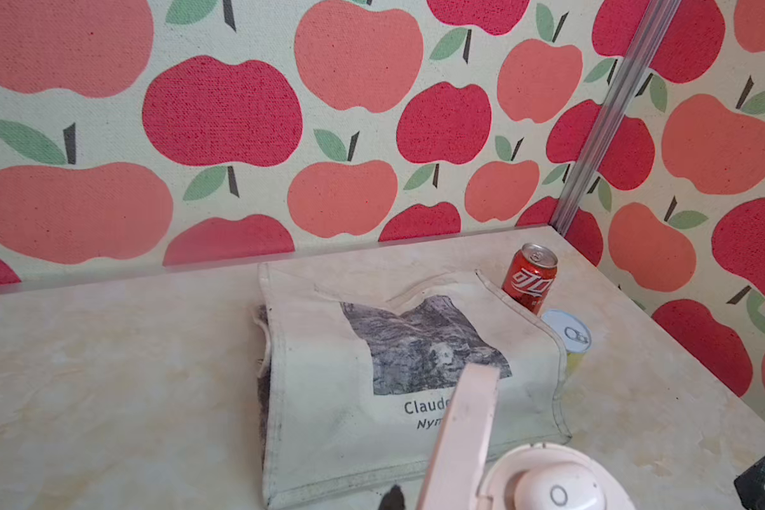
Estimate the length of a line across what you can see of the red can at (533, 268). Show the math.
Real span ≈ 8.4 cm
Edges: (517, 302), (544, 247)
Apparent span = sqrt((544 - 517)^2 + (302 - 247)^2) = 61 px
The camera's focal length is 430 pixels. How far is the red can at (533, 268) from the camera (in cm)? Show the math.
Depth = focal length * real span / apparent span = 430 * 8.4 / 61 = 59.2 cm
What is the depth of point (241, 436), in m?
0.431
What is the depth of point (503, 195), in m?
0.885
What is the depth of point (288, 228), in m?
0.675
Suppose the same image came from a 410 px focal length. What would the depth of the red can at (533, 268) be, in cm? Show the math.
Depth = focal length * real span / apparent span = 410 * 8.4 / 61 = 56.5 cm
